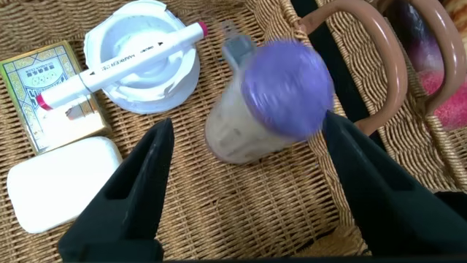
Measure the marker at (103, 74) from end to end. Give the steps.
Real span ≈ 15.2 cm
Edge pixels: (39, 105), (205, 26)
Span in pixels = √((205 - 39)² + (105 - 26)²) = 184 px
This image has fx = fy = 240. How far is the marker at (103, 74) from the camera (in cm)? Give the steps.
Depth = focal length × real span / span in pixels = 240 × 15.2 / 184 = 19.8 cm
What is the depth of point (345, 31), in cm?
27.6
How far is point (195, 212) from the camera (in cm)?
22.2
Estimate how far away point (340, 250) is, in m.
0.203
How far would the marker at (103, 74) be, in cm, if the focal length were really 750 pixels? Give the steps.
Depth = focal length × real span / span in pixels = 750 × 15.2 / 184 = 62.0 cm
